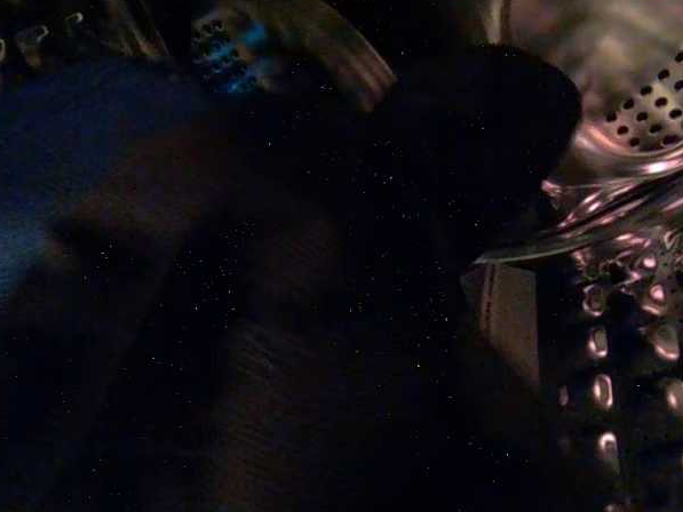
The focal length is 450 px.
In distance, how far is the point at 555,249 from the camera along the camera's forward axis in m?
0.348

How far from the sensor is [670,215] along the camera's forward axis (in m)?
0.309

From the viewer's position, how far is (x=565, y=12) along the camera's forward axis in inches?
10.79

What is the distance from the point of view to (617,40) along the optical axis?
28.1cm

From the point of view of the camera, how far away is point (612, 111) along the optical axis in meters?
0.308

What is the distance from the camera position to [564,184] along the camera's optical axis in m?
0.345

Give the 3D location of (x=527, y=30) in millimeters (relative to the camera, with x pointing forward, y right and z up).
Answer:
(283, 118, 144)

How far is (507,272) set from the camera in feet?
1.144

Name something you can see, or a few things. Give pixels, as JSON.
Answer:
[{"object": "drum", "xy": [624, 314]}]

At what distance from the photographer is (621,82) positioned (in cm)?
29.6
